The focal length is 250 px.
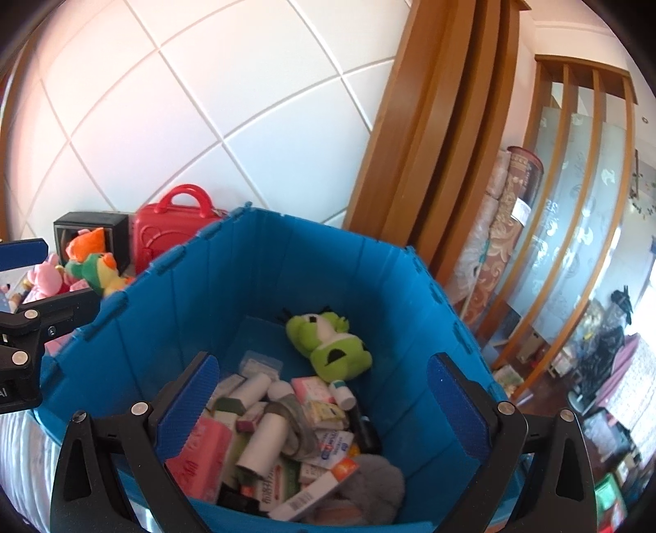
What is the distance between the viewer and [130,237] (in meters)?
0.639

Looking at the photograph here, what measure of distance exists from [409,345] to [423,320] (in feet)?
0.170

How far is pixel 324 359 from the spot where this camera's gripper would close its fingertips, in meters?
0.371

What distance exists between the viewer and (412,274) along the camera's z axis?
1.597ft

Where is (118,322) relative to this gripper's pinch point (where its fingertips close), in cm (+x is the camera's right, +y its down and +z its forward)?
(-18.1, 0.2, 3.6)

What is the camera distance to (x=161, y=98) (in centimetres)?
48.3

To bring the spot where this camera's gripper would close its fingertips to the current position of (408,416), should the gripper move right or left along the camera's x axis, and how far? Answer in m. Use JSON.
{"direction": "right", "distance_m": 0.128}

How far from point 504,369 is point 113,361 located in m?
1.481

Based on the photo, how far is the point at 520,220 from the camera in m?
0.837

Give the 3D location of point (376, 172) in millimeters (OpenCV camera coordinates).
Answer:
(154, -313, 694)

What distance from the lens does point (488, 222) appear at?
882mm

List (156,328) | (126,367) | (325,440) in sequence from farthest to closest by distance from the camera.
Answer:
(325,440) > (156,328) > (126,367)

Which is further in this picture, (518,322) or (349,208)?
(518,322)

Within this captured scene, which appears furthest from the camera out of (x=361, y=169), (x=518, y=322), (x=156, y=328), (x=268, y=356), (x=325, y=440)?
(x=518, y=322)

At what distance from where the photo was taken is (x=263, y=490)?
0.815 feet

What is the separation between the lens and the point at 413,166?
0.670 m

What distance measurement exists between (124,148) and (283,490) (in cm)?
93.6

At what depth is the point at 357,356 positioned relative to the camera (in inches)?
19.36

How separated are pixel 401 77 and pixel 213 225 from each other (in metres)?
0.673

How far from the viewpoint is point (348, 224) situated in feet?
2.515

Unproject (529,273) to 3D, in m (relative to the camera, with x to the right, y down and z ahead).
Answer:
(1.039, -0.027, 0.967)

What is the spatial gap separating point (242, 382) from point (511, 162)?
125.0cm

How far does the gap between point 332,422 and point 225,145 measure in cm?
74.3

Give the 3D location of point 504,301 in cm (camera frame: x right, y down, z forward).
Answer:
(95.3, 12.4, 108.5)

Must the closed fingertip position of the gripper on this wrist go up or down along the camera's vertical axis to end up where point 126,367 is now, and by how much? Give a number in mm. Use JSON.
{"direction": "down", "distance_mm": 49}

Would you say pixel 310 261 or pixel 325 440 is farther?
pixel 310 261

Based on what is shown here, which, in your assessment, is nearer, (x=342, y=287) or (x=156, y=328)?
(x=156, y=328)
